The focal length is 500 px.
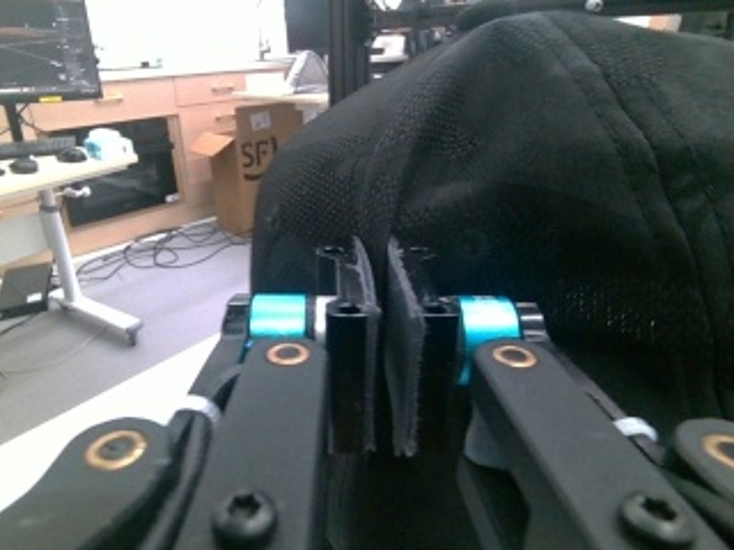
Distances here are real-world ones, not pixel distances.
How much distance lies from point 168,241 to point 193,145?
539 mm

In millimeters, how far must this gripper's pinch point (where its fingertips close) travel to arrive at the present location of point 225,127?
2944

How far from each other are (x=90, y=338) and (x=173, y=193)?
47.47 inches

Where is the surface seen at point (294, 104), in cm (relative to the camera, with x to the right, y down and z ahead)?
(-36.6, -85.6, 247.2)

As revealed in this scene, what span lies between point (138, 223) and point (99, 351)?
110.8 centimetres

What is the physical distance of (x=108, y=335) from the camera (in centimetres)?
174.6

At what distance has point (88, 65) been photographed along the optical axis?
1.600 meters

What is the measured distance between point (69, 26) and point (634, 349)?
192.4cm

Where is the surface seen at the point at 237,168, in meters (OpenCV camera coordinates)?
(-0.657, -0.538, 2.470)

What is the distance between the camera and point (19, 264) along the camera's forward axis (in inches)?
83.98

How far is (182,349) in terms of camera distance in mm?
1681

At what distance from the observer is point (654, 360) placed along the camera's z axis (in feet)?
0.359

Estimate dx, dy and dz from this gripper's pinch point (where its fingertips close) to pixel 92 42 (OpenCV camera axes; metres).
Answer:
(-0.922, -0.791, 1.481)

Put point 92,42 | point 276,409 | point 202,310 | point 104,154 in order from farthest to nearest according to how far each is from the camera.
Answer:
point 202,310
point 92,42
point 104,154
point 276,409

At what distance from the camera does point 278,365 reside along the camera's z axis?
0.233 ft

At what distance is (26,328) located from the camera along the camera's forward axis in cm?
177.4

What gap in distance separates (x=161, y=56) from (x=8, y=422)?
2033mm

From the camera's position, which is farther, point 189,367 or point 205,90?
point 205,90

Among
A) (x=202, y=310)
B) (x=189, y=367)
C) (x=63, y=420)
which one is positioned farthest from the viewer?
(x=202, y=310)

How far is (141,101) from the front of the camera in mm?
2416

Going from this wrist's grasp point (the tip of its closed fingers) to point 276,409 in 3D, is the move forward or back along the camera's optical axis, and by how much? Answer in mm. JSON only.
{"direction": "back", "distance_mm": 52}

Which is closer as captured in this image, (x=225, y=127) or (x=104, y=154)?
(x=104, y=154)

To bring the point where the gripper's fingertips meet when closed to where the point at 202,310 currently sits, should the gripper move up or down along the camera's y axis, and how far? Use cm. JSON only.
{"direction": "down", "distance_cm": 13.3}

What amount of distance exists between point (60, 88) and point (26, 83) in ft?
0.337

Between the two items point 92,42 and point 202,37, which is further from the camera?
point 202,37

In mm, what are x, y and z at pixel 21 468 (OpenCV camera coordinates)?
(-290, 163, 394)

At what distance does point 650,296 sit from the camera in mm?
122
